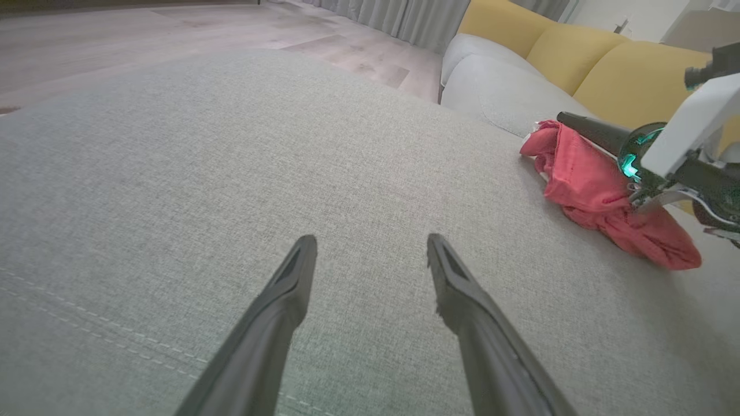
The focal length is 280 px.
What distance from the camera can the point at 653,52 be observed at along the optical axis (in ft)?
3.256

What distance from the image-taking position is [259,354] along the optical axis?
0.063 metres

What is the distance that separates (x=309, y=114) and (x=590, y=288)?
0.282 metres

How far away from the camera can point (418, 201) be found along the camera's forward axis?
0.224m

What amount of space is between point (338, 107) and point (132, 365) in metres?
0.273

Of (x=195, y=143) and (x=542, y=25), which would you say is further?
(x=542, y=25)

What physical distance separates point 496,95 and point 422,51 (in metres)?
2.737

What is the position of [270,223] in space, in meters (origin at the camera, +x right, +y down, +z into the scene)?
(-0.062, 0.002, 0.177)

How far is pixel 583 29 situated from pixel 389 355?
7.277 ft

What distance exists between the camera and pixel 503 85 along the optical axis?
2.779ft

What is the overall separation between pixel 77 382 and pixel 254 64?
361 mm

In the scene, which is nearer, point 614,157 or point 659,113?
point 614,157

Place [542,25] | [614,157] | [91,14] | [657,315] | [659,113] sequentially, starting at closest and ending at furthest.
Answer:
[657,315] → [614,157] → [659,113] → [91,14] → [542,25]

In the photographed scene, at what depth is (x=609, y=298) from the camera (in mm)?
206

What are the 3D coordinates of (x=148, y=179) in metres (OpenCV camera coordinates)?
(-0.140, -0.026, 0.176)

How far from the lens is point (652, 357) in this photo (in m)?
0.182

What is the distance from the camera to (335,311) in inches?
6.10

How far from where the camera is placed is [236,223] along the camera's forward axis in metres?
0.172

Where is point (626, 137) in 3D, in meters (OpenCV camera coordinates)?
(0.224, -0.072, 0.237)

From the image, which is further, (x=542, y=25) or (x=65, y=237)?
(x=542, y=25)

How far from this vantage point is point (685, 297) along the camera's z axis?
230 mm

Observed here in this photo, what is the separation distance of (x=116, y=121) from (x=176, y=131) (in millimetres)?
45

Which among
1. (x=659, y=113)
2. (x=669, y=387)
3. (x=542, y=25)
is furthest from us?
(x=542, y=25)
